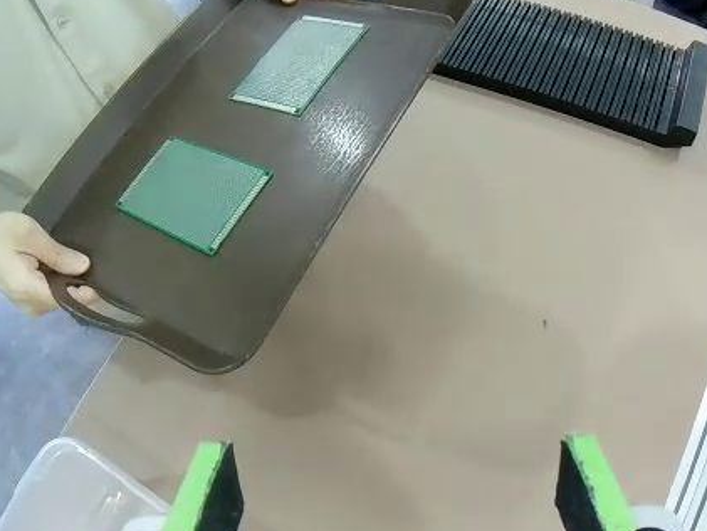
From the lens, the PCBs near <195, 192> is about 18 in away.
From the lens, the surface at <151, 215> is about 18 in away.
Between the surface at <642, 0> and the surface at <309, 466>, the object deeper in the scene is the surface at <642, 0>.
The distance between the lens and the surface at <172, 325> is 16 in.
